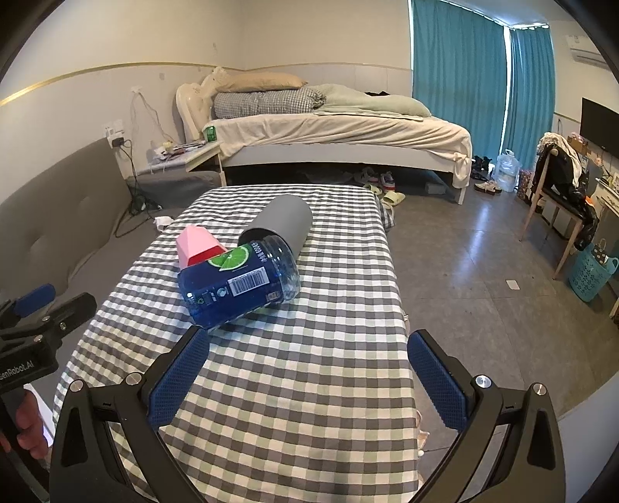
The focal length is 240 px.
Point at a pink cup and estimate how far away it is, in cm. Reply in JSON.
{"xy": [197, 246], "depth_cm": 24.2}
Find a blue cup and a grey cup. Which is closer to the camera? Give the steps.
Blue cup: pixel (240, 281), depth ≈ 20.1 cm
Grey cup: pixel (284, 224), depth ≈ 27.5 cm
Compare the depths: 20.1 < 27.5
Answer: blue cup
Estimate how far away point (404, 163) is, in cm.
144.7
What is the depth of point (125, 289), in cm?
27.0
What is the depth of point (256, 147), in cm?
150.7
